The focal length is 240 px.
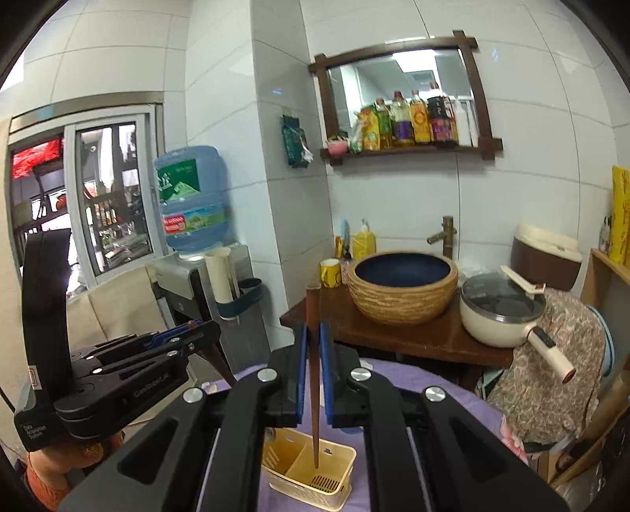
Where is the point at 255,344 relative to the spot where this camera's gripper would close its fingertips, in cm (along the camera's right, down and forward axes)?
(-26.5, 30.8, 88.9)

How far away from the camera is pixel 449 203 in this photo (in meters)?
0.838

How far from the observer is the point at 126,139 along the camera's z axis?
71.9 centimetres

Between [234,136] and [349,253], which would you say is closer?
[234,136]

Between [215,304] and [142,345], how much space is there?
699 mm

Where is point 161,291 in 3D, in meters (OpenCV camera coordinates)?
(-0.681, 0.111, 0.915)

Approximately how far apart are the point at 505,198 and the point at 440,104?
437 millimetres

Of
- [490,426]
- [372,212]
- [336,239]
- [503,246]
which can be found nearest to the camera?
[490,426]

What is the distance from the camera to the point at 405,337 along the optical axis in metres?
0.651

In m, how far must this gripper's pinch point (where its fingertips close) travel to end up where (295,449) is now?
0.278

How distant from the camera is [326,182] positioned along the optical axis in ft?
3.568

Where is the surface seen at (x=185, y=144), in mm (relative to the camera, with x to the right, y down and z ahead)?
(-628, -592, 941)

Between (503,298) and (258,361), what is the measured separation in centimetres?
100.0

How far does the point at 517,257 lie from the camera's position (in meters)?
0.610

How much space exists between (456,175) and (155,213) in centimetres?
128.0

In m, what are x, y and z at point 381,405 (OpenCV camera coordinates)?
(0.021, 0.043, 0.064)

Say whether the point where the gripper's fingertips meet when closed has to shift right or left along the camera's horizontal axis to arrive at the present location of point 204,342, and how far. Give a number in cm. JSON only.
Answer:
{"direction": "left", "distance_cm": 8.0}

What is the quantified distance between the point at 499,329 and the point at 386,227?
67.0 centimetres

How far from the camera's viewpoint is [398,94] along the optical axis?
2.331ft

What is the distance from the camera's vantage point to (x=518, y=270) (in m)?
0.604

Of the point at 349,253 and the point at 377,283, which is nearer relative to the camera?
the point at 377,283

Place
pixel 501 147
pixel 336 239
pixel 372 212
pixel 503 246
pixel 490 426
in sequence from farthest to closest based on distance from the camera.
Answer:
pixel 336 239 > pixel 372 212 > pixel 503 246 > pixel 501 147 > pixel 490 426

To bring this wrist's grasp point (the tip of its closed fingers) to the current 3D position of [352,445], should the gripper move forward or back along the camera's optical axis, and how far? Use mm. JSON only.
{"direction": "forward", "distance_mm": 228}

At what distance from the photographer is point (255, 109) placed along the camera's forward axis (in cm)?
68.8

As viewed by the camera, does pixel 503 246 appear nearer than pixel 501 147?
No

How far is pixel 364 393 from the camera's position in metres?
0.073

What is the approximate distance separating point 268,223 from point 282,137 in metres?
0.334
